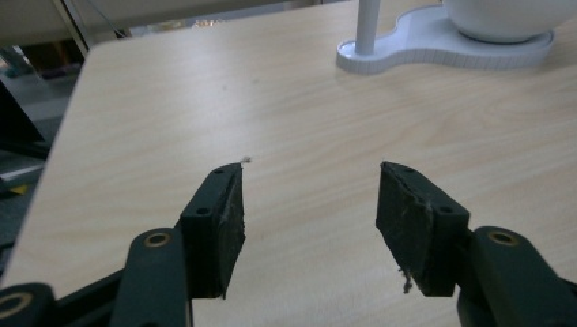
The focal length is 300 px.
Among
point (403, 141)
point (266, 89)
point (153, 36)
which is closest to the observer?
point (403, 141)

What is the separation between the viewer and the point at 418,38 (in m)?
0.33

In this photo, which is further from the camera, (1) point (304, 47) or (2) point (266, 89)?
(1) point (304, 47)

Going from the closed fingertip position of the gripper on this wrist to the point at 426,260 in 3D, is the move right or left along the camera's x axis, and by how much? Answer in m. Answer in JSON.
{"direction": "right", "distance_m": 0.025}

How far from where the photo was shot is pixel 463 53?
0.30 metres

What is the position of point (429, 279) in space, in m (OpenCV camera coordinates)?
(0.035, 0.029, 0.074)

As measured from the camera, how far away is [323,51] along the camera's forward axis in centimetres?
36.0

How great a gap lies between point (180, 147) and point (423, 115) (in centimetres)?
20.9

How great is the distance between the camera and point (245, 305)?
0.15 metres

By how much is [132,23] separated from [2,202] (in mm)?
915

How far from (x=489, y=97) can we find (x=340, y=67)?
14.7cm

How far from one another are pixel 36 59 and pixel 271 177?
2314 mm

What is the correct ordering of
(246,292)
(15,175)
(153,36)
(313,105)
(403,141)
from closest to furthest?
(246,292)
(403,141)
(313,105)
(153,36)
(15,175)

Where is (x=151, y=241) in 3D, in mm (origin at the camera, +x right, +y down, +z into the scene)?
(-31, 18, 67)

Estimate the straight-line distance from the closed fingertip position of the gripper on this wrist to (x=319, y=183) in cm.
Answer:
9.1

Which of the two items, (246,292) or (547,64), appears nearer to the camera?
(246,292)

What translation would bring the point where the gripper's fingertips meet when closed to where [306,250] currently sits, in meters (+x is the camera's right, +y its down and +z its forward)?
(0.001, 0.041, 0.054)

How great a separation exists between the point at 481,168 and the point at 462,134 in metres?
0.04

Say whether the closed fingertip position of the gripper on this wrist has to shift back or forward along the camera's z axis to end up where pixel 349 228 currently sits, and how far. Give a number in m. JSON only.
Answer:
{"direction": "forward", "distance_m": 0.064}

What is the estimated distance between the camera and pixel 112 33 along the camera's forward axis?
1.41 m

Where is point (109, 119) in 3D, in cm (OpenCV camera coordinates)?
(-16.4, -4.1, 26.8)

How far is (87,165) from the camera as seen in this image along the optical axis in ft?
0.73

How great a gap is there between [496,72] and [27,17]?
173.9 centimetres

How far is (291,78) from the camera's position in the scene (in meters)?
0.31

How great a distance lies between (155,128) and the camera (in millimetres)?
256

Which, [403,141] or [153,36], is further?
[153,36]

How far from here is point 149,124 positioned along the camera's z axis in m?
0.26
